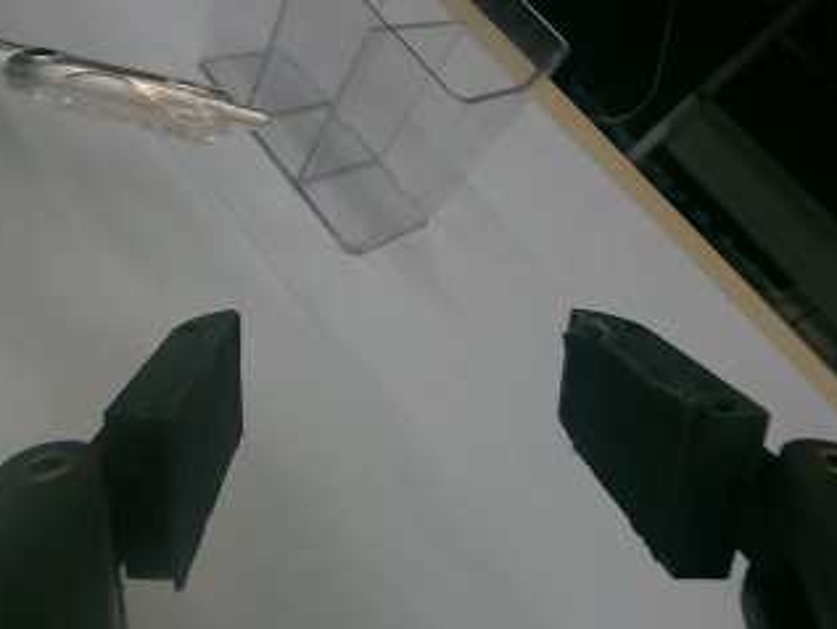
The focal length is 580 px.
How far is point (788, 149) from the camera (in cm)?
134.1
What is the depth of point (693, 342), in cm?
33.0
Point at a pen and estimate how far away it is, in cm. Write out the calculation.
Position in the image: (180, 109)
Endpoints: (63, 109), (76, 58)
Size in pixels = sqrt((76 - 63)^2 + (109 - 58)^2) = 53 px
Actual size ≈ 1.3 cm
Distance = focal length * actual size / size in pixels = 580 * 1.3 / 53 = 14.2 cm
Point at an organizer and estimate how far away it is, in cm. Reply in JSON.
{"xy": [381, 85], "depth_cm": 20.3}
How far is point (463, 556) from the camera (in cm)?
19.9
